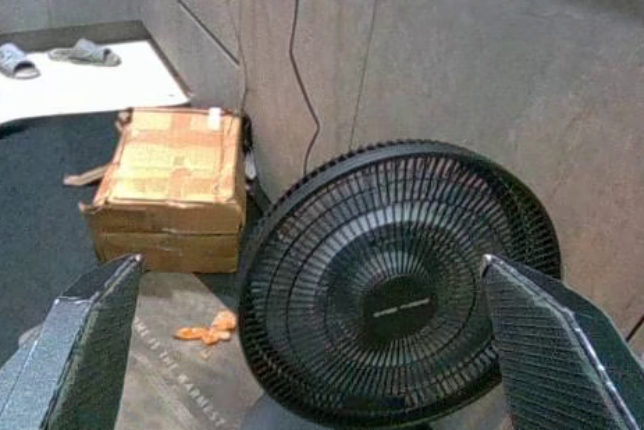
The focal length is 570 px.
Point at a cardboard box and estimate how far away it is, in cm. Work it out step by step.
Position in the image: (168, 205)
Opposite edges: (100, 186), (243, 192)
Size in the image = √((243 − 100)² + (192 − 186)²) = 143 px
Real size ≈ 28.2 cm
Depth = focal length × real size / size in the image = 570 × 28.2 / 143 = 112.4 cm
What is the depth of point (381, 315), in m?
0.564
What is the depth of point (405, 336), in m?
0.575
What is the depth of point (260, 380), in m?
0.602
